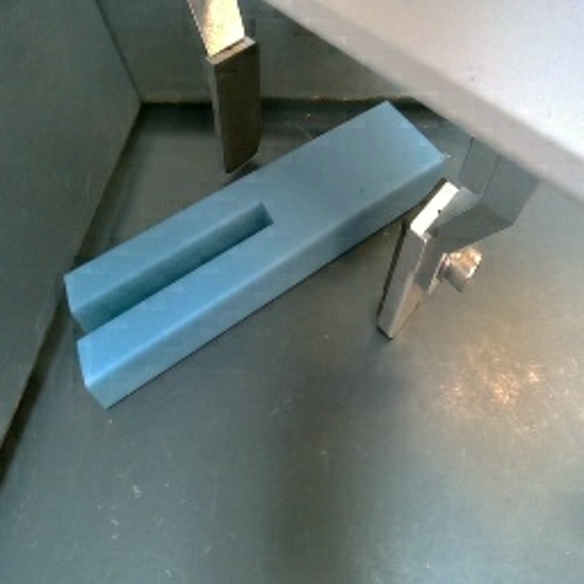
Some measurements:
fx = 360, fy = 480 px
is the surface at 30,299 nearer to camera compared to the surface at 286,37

Yes.

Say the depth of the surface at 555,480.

Around 4.2 inches.

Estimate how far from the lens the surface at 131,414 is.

Around 4.8 inches.

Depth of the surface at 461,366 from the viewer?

Around 4.9 inches.

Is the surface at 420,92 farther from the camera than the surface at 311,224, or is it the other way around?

The surface at 311,224.

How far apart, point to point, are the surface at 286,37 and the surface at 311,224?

Around 3.5 inches.

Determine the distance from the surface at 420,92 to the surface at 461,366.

Around 3.2 inches.

